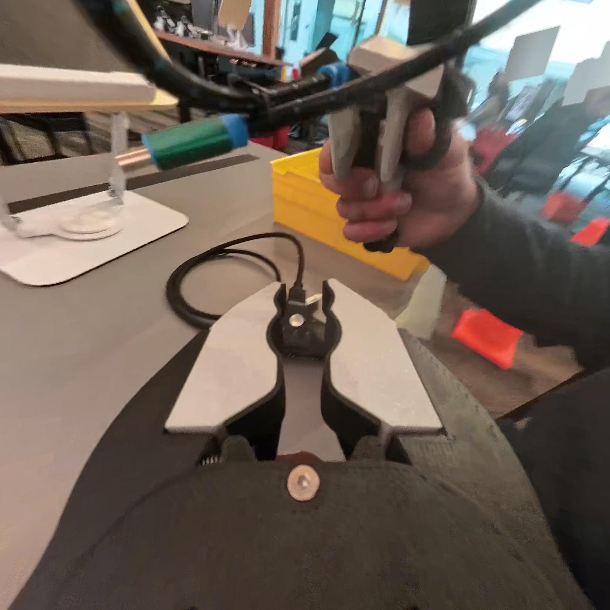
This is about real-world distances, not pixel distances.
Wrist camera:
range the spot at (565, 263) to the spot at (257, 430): 35 cm.
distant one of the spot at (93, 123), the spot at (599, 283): The spot at (93, 123).
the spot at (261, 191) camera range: 58 cm.
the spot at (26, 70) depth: 22 cm.
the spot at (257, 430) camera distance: 7 cm.
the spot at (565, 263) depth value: 26 cm.
